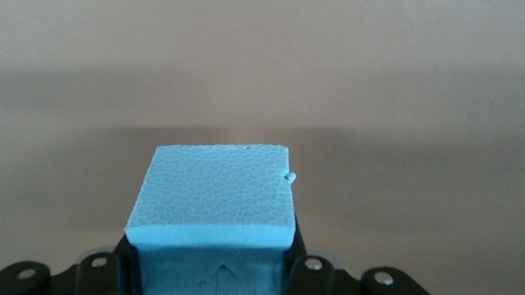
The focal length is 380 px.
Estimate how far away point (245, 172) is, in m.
0.151
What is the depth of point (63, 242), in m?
0.285
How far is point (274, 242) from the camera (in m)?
0.127
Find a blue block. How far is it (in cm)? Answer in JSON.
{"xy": [210, 227], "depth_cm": 12.7}
